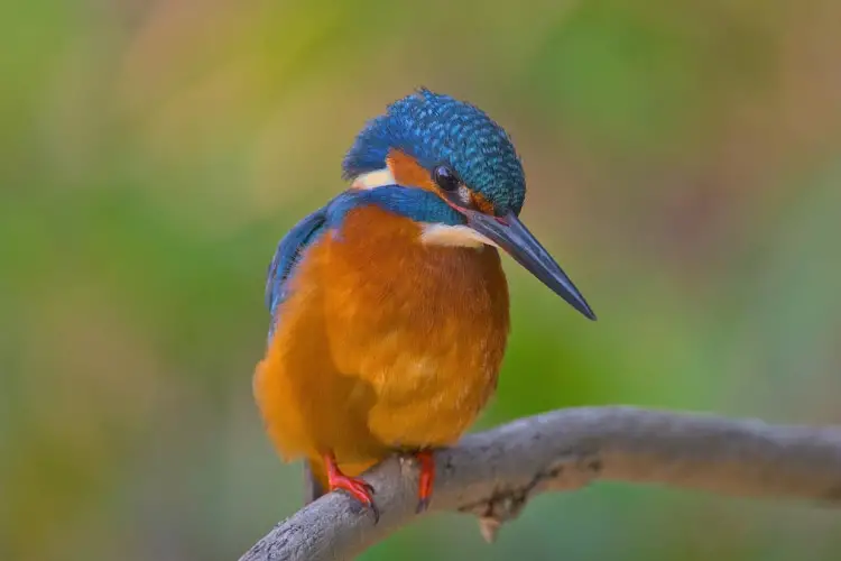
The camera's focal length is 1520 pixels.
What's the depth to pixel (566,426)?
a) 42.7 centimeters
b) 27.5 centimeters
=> a
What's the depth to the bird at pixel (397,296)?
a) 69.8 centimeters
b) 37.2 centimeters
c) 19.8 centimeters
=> b
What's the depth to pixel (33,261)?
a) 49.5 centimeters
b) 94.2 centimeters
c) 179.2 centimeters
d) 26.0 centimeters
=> a
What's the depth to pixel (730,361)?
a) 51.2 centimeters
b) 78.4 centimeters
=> a
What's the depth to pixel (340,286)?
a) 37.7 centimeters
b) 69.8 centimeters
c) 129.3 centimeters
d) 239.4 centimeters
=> a
